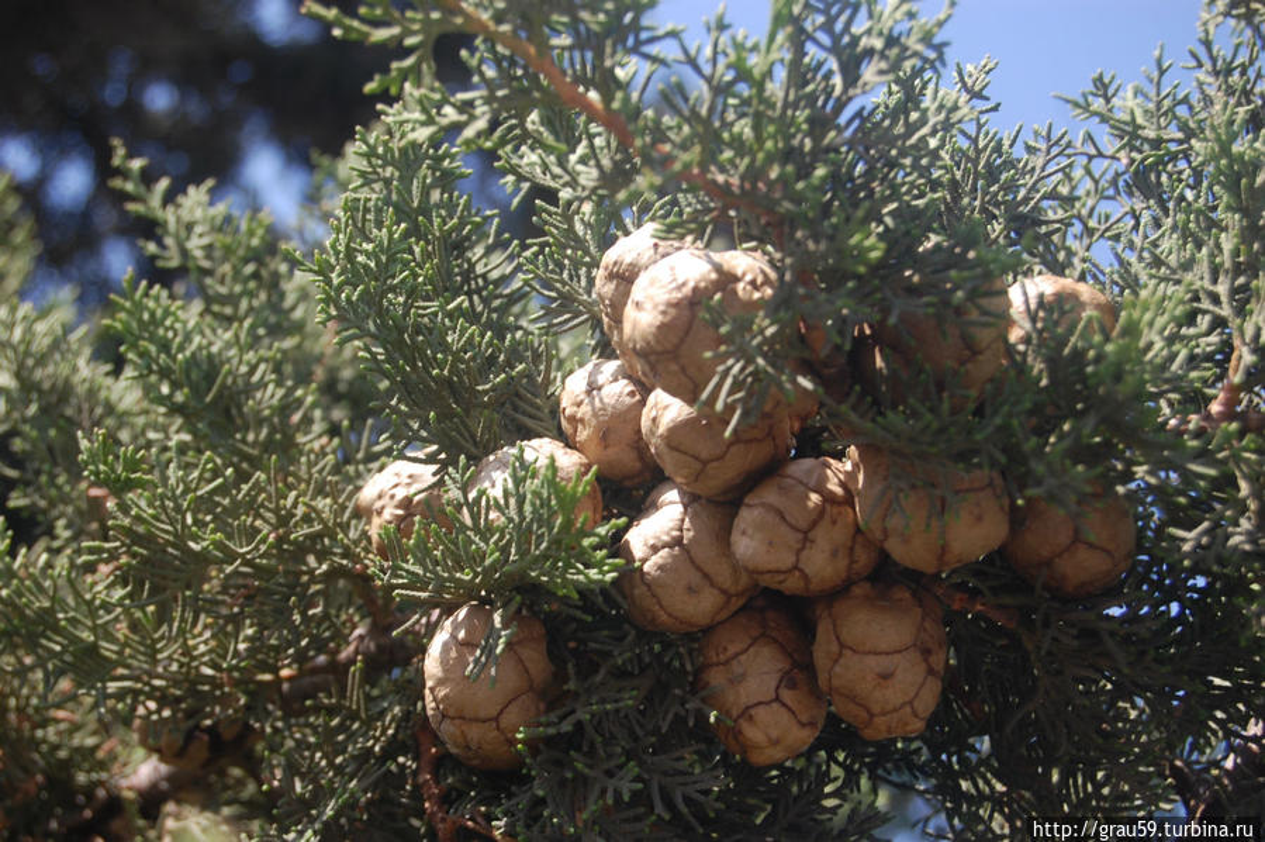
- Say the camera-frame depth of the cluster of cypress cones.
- It's about 0.282 m away.
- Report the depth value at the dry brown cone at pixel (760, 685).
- Estimated at 0.291 m.
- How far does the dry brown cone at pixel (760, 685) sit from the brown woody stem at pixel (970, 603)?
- 0.045 m
